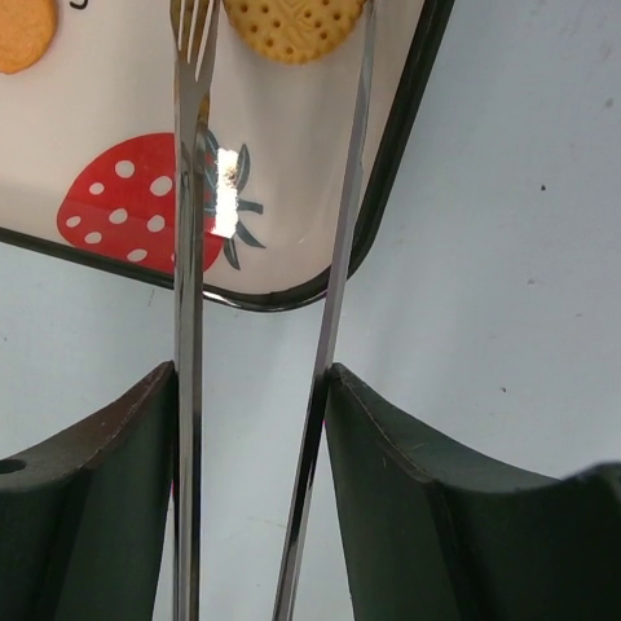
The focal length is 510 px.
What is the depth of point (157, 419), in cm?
11.1
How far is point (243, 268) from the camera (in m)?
0.21
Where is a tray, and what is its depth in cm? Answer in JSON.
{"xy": [49, 158], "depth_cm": 21.0}
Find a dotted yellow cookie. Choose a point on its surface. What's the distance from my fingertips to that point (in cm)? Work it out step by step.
Where the fingertips would meet: at (251, 371), depth ≈ 14.9 cm
Dotted yellow cookie: at (289, 31), depth ≈ 16.9 cm
Forward = object depth - fingertip depth = 16.9 - 14.9 = 2.0 cm
Right of the fingertips ≈ 1.3 cm
Down from the fingertips ≈ -11.2 cm
Total distance = sqrt(forward^2 + right^2 + down^2) = sqrt(2.0^2 + 1.3^2 + (-11.2)^2) = 11.5 cm
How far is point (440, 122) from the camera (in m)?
0.18
